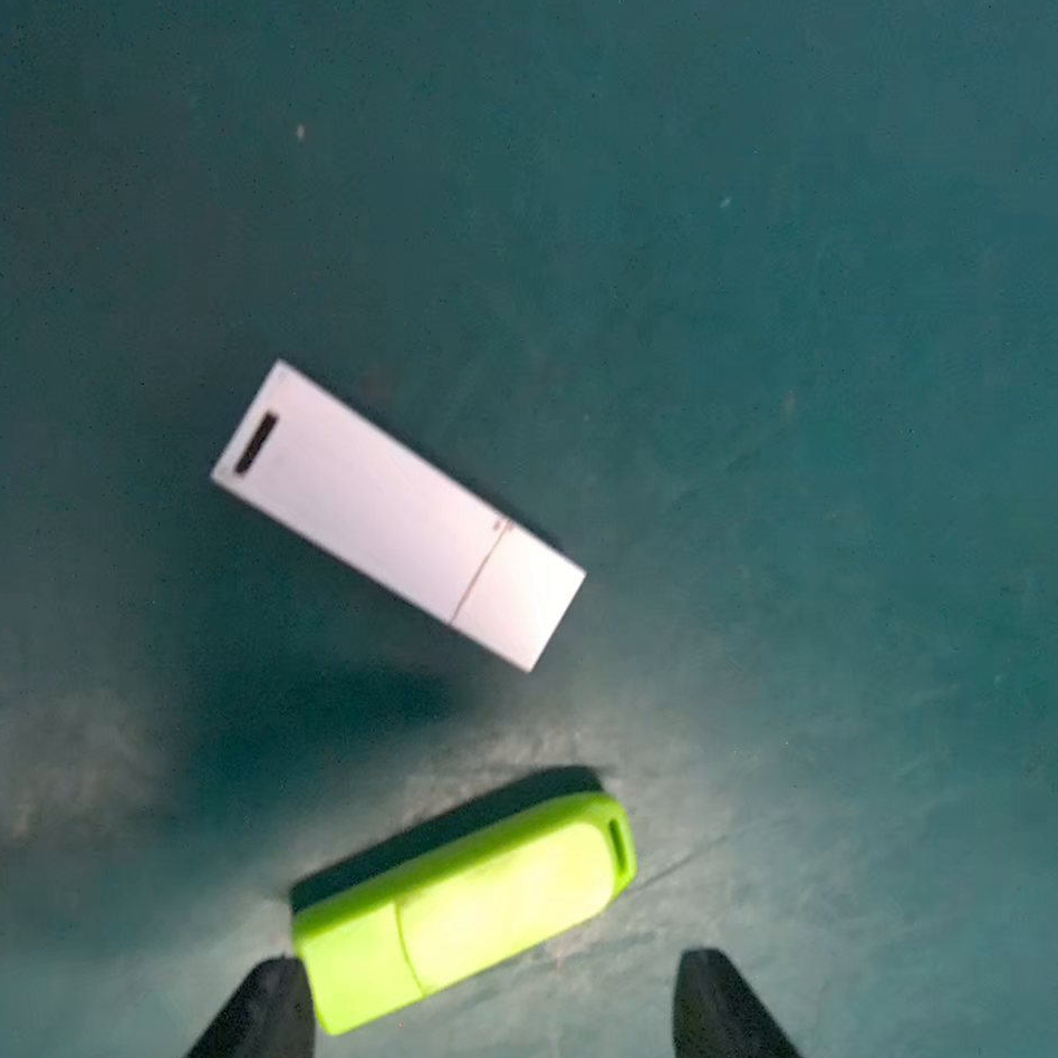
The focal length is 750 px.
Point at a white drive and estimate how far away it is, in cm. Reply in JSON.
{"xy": [396, 510], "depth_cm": 11.2}
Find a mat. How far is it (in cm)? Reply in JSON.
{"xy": [949, 280], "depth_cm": 13.8}
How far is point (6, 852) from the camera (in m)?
0.107
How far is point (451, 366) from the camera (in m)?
0.115
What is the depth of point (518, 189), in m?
0.113
